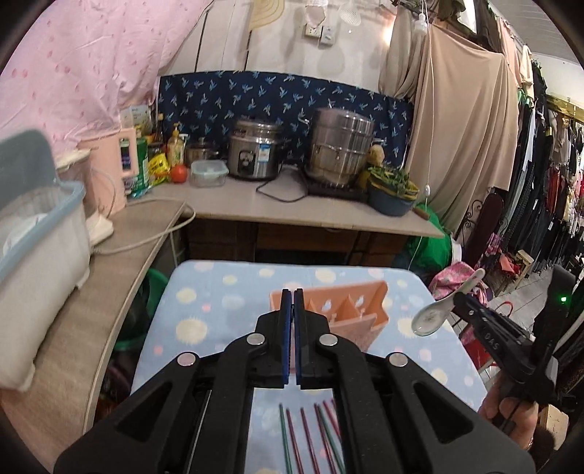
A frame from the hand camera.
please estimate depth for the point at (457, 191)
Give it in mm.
1154
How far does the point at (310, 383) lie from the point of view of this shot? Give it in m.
0.065
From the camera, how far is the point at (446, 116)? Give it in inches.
36.6
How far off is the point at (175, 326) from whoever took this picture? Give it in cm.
35.9
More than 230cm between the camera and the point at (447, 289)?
No
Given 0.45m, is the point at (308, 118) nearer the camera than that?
No
